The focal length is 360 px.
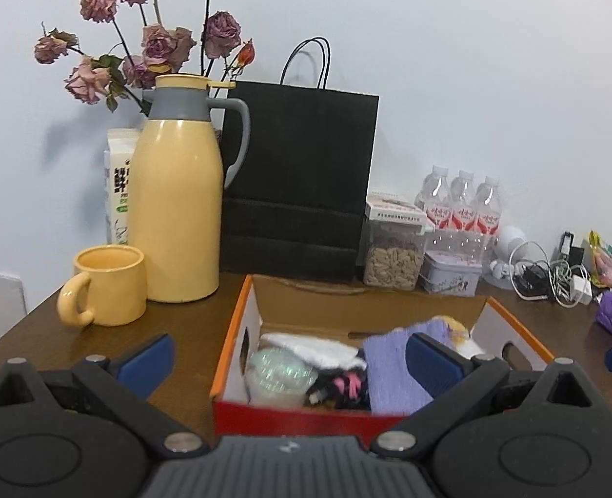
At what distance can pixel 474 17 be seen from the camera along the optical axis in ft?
1.97

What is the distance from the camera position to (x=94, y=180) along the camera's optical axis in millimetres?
683

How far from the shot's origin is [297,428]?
0.745ft

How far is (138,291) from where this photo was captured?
42.5 centimetres

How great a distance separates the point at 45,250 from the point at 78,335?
520 mm

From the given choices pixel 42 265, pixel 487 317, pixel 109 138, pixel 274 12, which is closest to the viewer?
pixel 487 317

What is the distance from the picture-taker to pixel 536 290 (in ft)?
2.27

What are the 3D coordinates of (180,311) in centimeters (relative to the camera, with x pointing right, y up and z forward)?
(-16.9, -8.5, 46.7)

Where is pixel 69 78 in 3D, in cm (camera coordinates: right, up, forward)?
(-34.6, 25.2, 41.1)

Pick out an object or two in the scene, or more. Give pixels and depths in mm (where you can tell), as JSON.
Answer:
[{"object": "orange-edged open cardboard box", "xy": [240, 335]}, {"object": "yellow ceramic mug", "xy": [108, 286], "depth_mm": 384}, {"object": "brown wooden table", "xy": [49, 350], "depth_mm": 325}, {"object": "black paper carrier bag", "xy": [298, 178], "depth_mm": 593}]

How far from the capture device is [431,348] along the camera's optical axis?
12.1 cm

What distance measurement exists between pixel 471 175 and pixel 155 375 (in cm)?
71.5

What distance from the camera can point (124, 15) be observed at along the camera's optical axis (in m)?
0.57

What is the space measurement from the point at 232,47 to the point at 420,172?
435 millimetres

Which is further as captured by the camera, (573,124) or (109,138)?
(573,124)

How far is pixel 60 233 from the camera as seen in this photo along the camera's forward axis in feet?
2.34

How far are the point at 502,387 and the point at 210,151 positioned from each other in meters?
0.46

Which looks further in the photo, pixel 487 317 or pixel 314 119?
pixel 314 119
